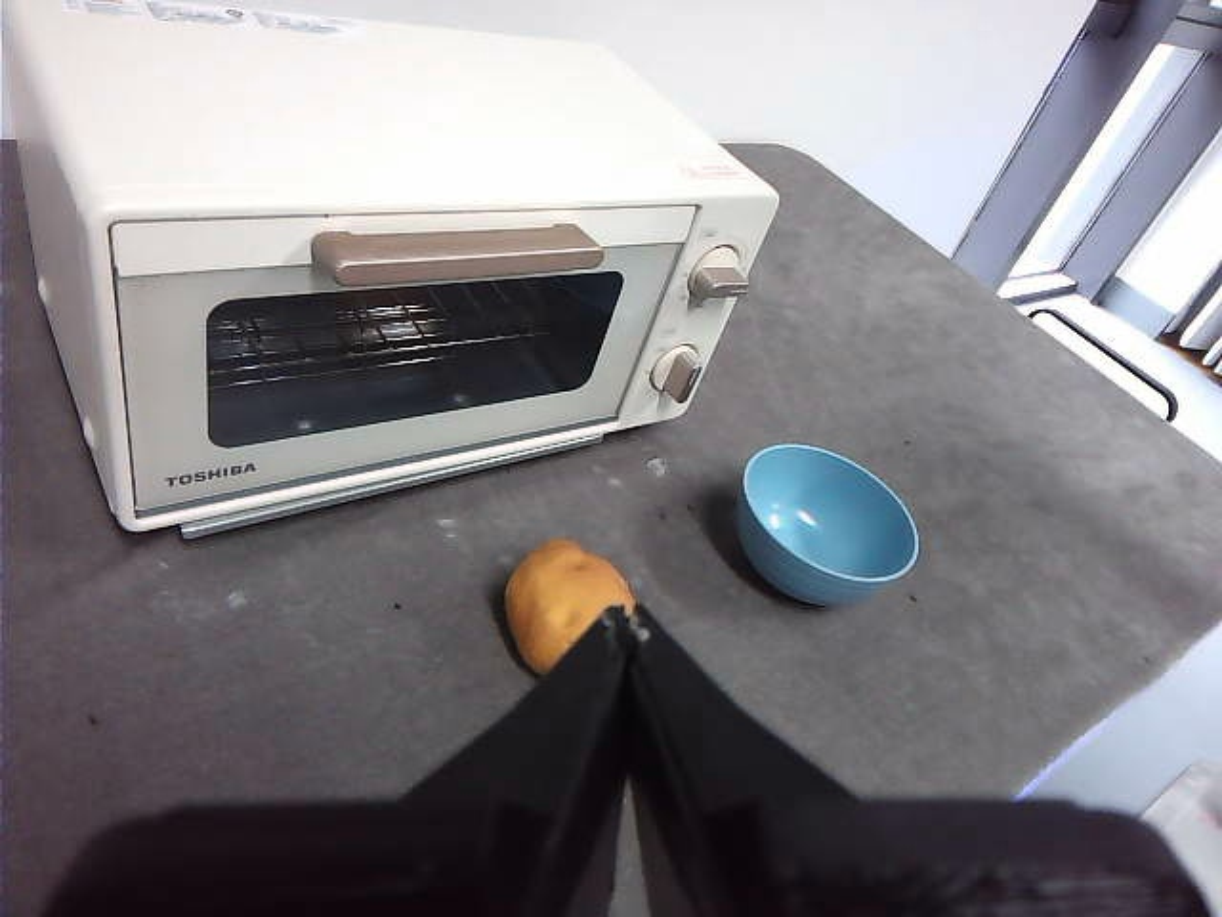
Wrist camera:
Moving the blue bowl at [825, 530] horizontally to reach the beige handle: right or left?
left

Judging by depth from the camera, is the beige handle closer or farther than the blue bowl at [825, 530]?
closer

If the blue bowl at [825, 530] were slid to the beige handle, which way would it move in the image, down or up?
up

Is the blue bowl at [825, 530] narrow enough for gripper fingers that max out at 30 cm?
yes

